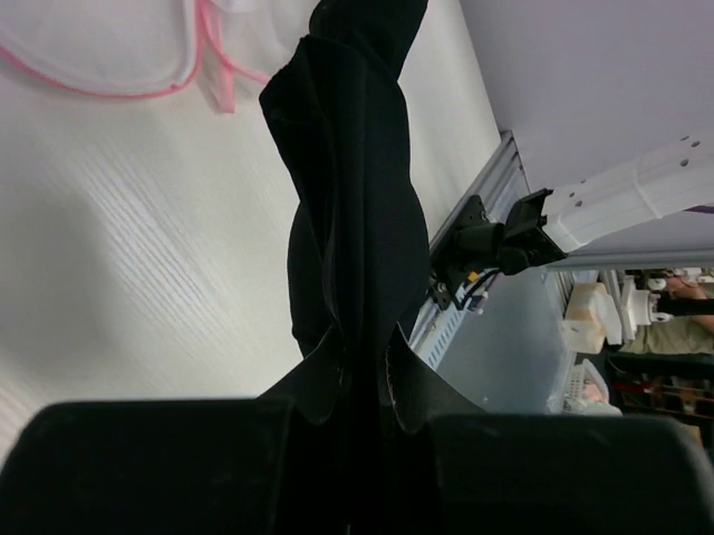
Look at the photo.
- Out of the bra at (351, 201) and the surface at (671, 59), which one is the farther away?
- The surface at (671, 59).
- Please tell me the depth of the surface at (616, 88) as seen from the camera.
- 67.9 centimetres.
- What's the camera depth reading for the surface at (134, 110)?
- 29.1 centimetres.
- Pick the farther one: the surface at (658, 303) or the surface at (66, 205).
- The surface at (658, 303).
- Give me the range from the camera to the surface at (430, 334).
- 56.2 centimetres.
- The surface at (667, 173) — depth?
- 39.2 centimetres.
- Distance of the surface at (667, 173) relative to the bra at (351, 201)?
- 40.4 centimetres.
